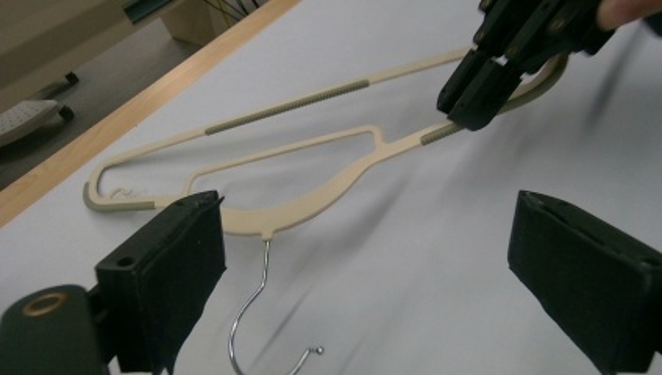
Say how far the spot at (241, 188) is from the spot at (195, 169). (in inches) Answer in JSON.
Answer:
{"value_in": 2.2}
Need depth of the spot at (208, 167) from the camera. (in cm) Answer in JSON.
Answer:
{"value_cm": 30.6}
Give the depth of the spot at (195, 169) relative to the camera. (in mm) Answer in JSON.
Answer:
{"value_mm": 308}
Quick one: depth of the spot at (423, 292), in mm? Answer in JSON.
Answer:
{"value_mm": 207}
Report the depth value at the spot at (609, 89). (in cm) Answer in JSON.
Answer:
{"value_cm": 28.0}
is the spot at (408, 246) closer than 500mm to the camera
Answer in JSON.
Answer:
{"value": true}
